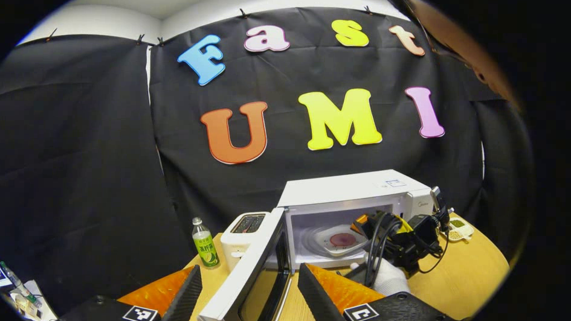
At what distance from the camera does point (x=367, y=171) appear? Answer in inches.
It's 32.1 in away.
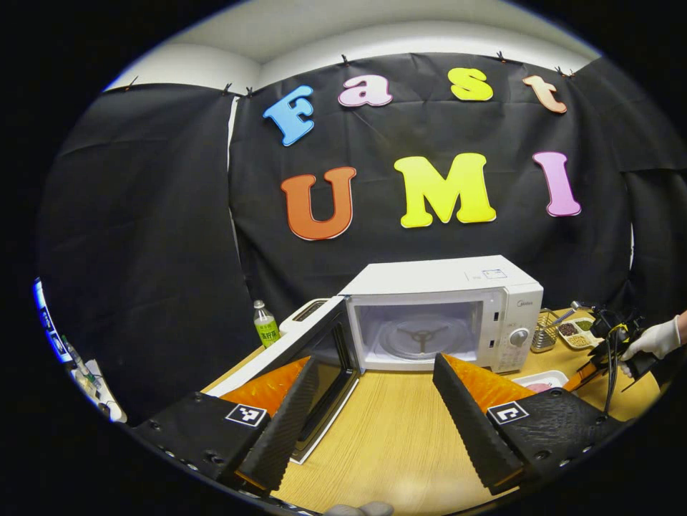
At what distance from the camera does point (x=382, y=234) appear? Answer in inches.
It's 31.2 in away.
